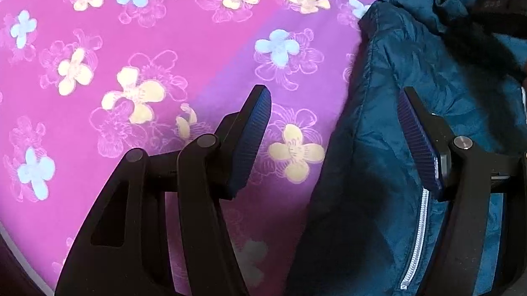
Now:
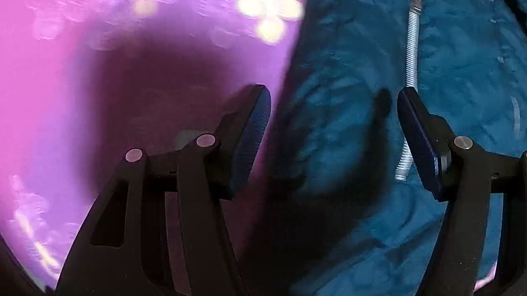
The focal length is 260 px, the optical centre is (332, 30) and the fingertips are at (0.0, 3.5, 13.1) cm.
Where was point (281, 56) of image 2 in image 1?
[304, 193]
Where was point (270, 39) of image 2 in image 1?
[295, 179]
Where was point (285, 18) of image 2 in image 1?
[309, 162]
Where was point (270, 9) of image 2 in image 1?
[296, 154]
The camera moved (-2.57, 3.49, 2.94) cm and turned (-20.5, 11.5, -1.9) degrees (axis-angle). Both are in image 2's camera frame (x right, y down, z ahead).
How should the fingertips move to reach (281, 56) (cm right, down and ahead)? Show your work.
In image 1: (304, 193)
Lens distortion: too large to triangulate
Depth by eye: about 14.0 cm
Right of the camera = (x - centre x) * depth / focal length = (281 - 332) * 14.0 / 260 = -2.7 cm
Down from the camera = (y - centre y) * depth / focal length = (56 - 30) * 14.0 / 260 = 1.4 cm
Offset = (right, down, depth) - fingertips = (-2.7, 1.4, 14.0) - (0.0, 3.5, 13.1) = (-2.7, -2.1, 0.9) cm
If I closed now, would that point be between the fingertips? maybe
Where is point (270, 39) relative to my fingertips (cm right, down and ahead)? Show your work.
In image 1: (295, 179)
Lens distortion: too large to triangulate
Depth by eye: about 13.9 cm
Right of the camera = (x - centre x) * depth / focal length = (270 - 332) * 13.9 / 260 = -3.3 cm
Down from the camera = (y - centre y) * depth / focal length = (39 - 30) * 13.9 / 260 = 0.5 cm
Offset = (right, down, depth) - fingertips = (-3.3, 0.5, 13.9) - (0.0, 3.5, 13.1) = (-3.3, -3.0, 0.8) cm
If I closed now, would that point be between the fingertips? no
